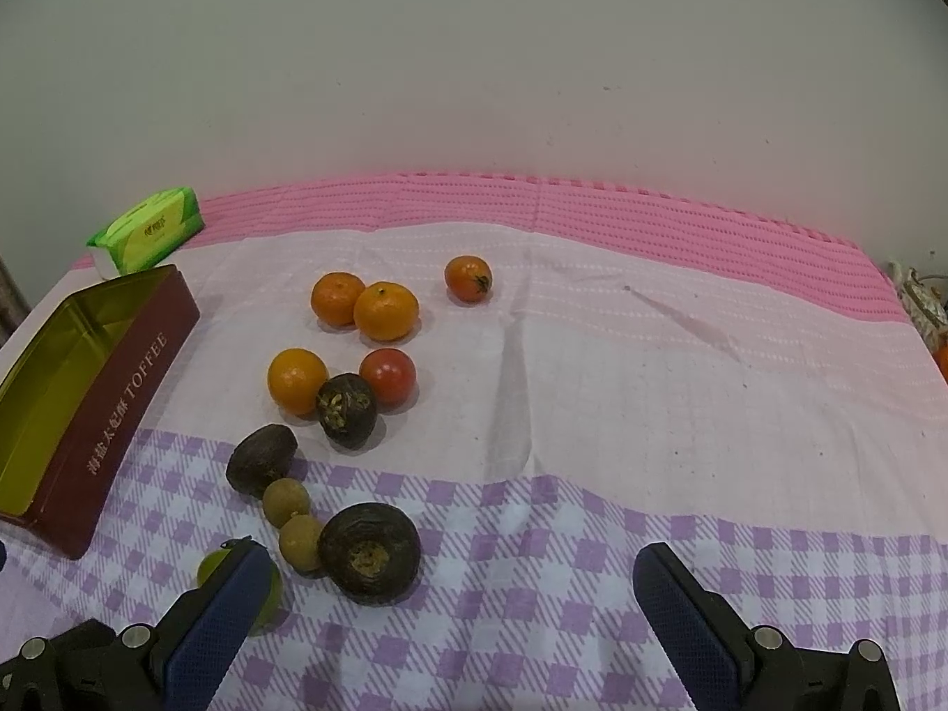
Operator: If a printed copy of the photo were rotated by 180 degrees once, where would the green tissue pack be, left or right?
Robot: Right
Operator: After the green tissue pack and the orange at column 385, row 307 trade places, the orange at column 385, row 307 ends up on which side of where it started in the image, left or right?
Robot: Left
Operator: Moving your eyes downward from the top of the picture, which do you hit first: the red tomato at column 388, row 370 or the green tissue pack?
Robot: The green tissue pack
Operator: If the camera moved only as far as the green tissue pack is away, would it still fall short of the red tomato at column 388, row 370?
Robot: No
